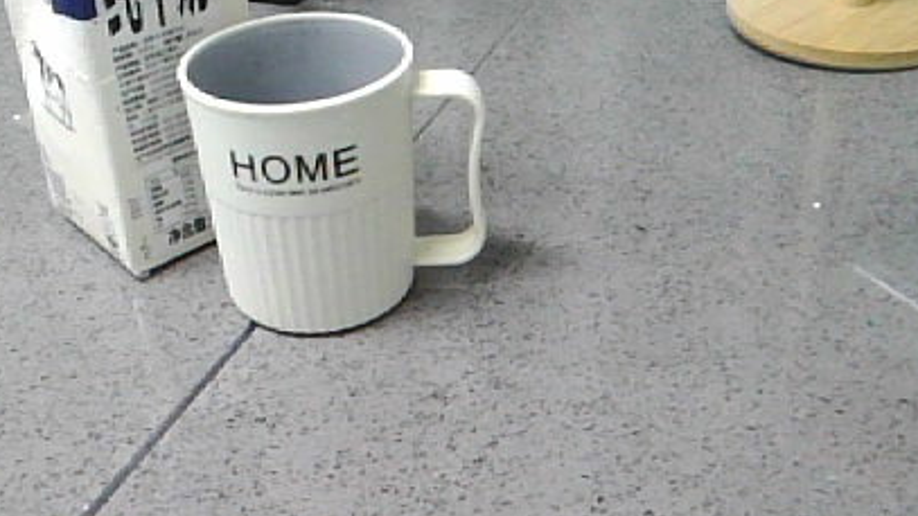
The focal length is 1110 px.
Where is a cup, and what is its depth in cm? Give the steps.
Location: (316, 248)
Endpoints: (312, 14), (382, 314)
Apparent span = sqrt((382 - 312)^2 + (314 - 14)^2) = 308 px
Real span ≈ 11.5 cm
Depth = focal length * real span / apparent span = 1110 * 11.5 / 308 = 41.4 cm
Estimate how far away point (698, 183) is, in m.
0.488
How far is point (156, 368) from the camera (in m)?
0.416
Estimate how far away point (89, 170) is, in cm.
44.1
